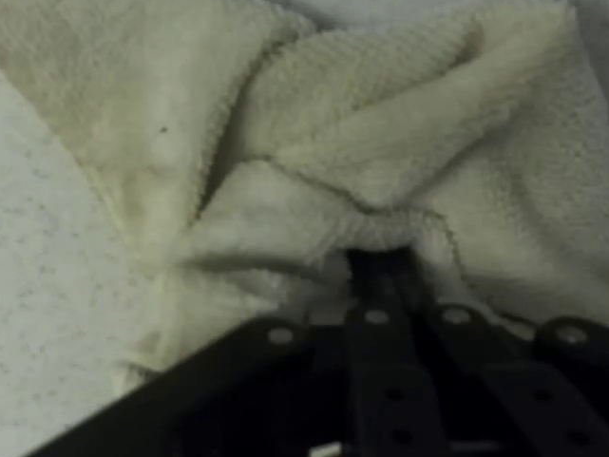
The camera sees the off-white terry cloth at pixel 335,129 at a depth of 147 millimetres.
Relative to the camera, the spot at 390,126 sits at a depth of 144 millimetres.
The range from the camera to the spot at 214,317 is 147 millimetres.
The actual distance between the spot at 346,181 and the off-white terry cloth at pixel 335,129 is close to 11 millimetres.
The spot at 333,285 appears at a camera distance of 155 millimetres.
Relative to the camera, the spot at 346,181 sits at a depth of 150 millimetres.
